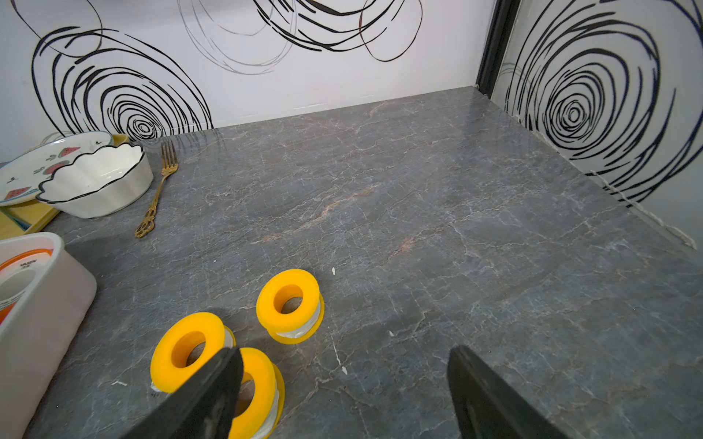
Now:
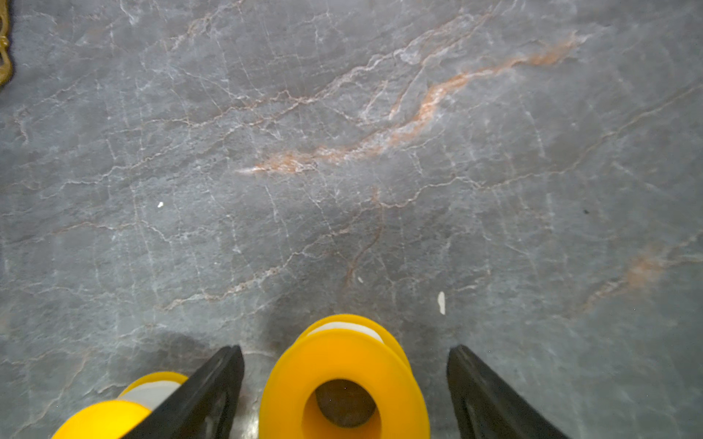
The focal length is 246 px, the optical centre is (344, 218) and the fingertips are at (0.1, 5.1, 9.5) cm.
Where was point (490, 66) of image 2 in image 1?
[345, 197]
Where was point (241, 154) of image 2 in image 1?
[251, 238]
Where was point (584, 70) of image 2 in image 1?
[377, 194]
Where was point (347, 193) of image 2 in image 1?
[295, 242]
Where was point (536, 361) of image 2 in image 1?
[372, 282]
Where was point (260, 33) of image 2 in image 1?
[261, 201]
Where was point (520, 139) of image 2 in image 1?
[358, 215]
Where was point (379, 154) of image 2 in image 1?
[307, 228]
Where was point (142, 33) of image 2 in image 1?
[213, 207]
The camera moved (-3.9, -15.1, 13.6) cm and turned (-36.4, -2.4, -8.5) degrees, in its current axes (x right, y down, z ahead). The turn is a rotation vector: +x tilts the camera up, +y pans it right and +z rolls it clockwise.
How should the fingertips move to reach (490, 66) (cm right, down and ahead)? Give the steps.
Same point in image 1: (345, 197)
Lens distortion: small
Corrected for the turn = (345, 197) rotated by (36.4, 2.4, 8.5) degrees = (376, 4)
Disparity in x = 376 - 490 = -114 px
Pixels from centre = 376 - 344 = 32 px
Depth = (focal length * move right - pixels from centre * move ahead) / disparity = (246 * (-3.9) - 32 * 13.6) / (-114) = (-959.4 - 435.2) / (-114) = -1394.6 / (-114) = 12.2 cm
Right of the camera ~ 7.3 cm
Down from the camera ~ -7.0 cm
From the fingertips = (right, down, depth) - fingertips = (7.3, -7.0, 12.2) - (0.1, 5.1, 9.5) = (7.2, -12.1, 2.7) cm
Is that point where the fingertips would close? no
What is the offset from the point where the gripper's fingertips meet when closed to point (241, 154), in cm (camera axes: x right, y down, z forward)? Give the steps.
Same point in image 1: (251, 238)
Lens distortion: small, but non-square pixels can throw off triangulation
Depth by eye ~ 12.6 cm
Right of the camera ~ -5.2 cm
Down from the camera ~ -3.1 cm
From the fingertips = (right, down, depth) - fingertips = (-5.2, -3.1, 12.6) - (0.1, 5.1, 9.5) = (-5.3, -8.2, 3.1) cm
Is that point where the fingertips would close? no
